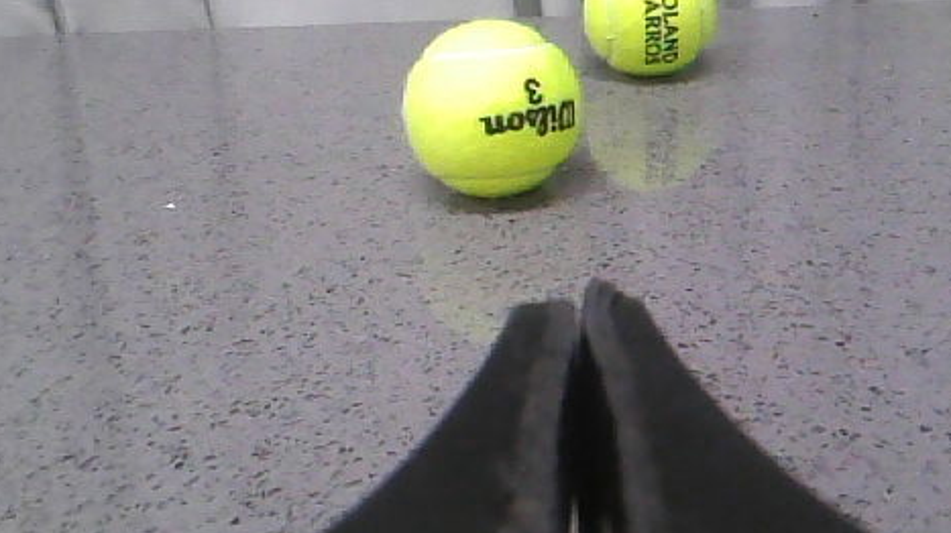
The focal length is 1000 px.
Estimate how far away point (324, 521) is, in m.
0.231
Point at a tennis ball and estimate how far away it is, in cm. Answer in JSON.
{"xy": [489, 96], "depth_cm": 35.6}
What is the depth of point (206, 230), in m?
0.381
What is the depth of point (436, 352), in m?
0.295
